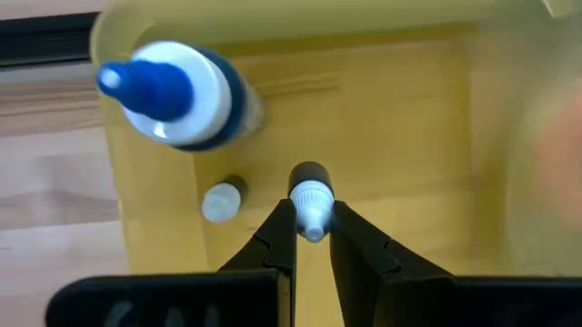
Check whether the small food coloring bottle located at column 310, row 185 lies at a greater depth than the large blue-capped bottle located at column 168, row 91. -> Yes
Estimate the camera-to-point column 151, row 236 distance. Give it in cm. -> 18.0 centimeters
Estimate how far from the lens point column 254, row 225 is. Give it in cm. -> 18.0 centimeters
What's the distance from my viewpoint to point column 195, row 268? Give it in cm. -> 18.3 centimeters
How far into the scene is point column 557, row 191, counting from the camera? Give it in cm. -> 14.2 centimeters
